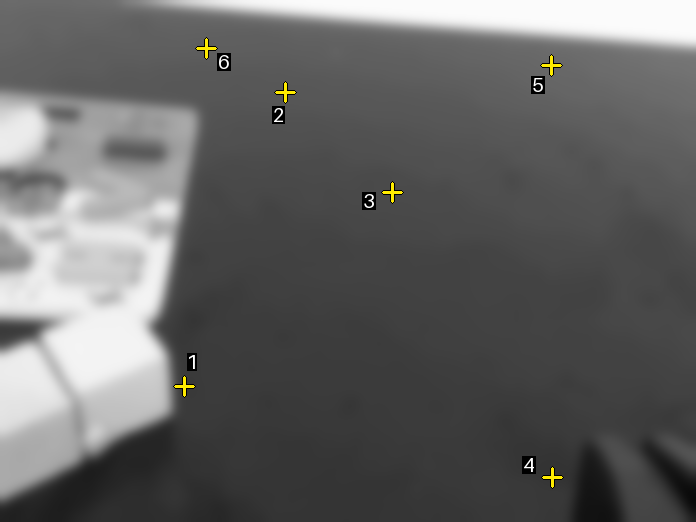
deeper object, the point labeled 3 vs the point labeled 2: the point labeled 2
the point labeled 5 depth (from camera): 567 mm
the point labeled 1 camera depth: 307 mm
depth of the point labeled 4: 298 mm
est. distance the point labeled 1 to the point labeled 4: 145 mm
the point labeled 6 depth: 527 mm
